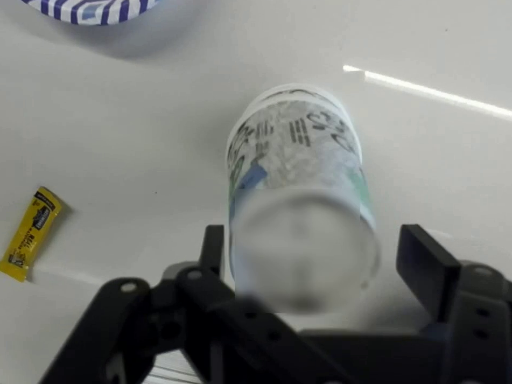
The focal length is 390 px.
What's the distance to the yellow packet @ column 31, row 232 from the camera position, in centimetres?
35.9cm
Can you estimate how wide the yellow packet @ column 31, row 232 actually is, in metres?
0.027m
